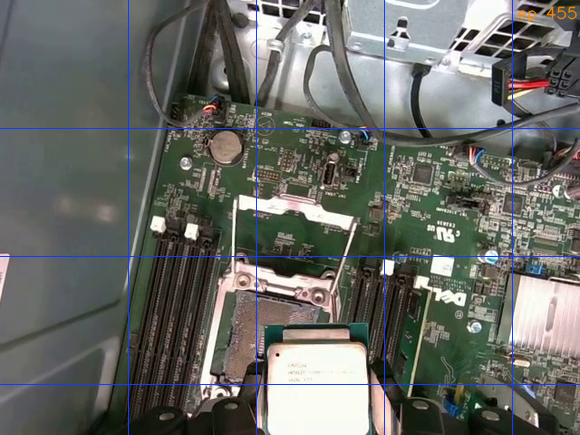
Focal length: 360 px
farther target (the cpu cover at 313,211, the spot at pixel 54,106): the cpu cover at 313,211
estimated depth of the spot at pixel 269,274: 8.2 inches
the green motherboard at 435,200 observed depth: 8.7 inches
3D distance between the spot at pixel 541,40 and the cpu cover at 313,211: 6.4 inches
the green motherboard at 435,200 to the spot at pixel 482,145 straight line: 2.0 inches
